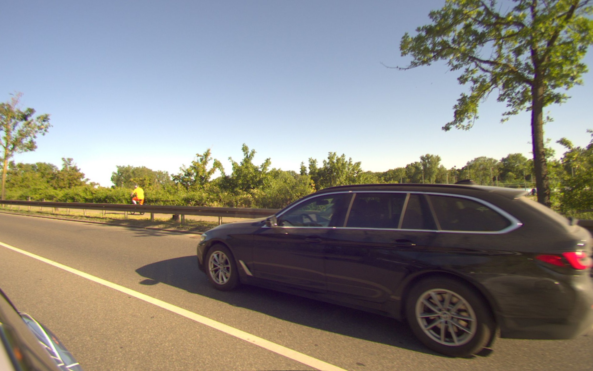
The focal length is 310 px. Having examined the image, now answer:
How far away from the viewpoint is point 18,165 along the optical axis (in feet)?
172

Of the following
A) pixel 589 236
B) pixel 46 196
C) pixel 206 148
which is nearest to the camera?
pixel 589 236

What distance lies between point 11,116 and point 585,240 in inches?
1374

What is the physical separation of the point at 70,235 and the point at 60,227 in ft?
9.89

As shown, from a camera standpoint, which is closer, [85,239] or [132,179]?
[85,239]

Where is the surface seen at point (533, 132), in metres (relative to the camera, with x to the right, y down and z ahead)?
(5.00, -1.05, 6.39)

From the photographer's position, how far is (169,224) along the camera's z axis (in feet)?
36.8

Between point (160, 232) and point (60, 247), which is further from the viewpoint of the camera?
point (160, 232)

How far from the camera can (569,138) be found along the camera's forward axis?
10154 millimetres

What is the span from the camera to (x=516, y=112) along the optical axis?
737 centimetres

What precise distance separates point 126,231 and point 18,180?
5178 centimetres

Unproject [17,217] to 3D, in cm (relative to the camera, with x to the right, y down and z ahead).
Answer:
(-1533, 181, 1721)

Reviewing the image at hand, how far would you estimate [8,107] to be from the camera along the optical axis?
83.8ft

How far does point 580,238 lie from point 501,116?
20.9ft

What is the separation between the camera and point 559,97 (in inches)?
245

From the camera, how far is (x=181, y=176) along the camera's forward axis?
71.3 feet

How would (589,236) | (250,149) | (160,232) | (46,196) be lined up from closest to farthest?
(589,236), (160,232), (250,149), (46,196)

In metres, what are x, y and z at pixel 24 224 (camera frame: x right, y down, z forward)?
(-11.50, 1.69, 13.28)

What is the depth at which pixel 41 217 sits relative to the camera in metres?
16.8

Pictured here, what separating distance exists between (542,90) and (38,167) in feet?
244

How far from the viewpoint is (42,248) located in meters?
7.78

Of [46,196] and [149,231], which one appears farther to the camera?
[46,196]

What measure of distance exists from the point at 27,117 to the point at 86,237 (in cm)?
2419
